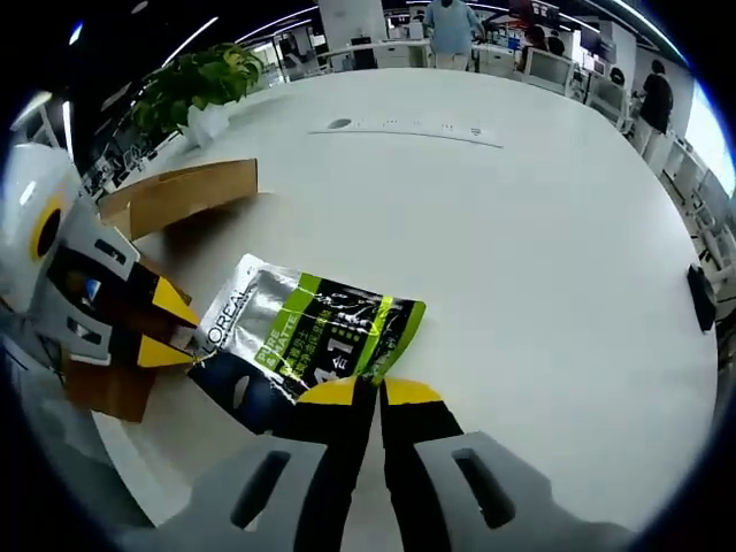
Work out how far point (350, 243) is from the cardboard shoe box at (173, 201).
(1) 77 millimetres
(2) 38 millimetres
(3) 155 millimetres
3
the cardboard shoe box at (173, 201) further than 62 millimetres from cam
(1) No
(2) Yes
2
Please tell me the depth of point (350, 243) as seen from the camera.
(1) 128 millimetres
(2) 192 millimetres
2
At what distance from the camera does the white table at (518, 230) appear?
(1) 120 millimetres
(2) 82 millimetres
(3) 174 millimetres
3
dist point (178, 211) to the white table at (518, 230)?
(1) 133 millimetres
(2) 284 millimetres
2
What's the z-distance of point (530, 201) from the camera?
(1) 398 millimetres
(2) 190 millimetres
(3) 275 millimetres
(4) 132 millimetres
2
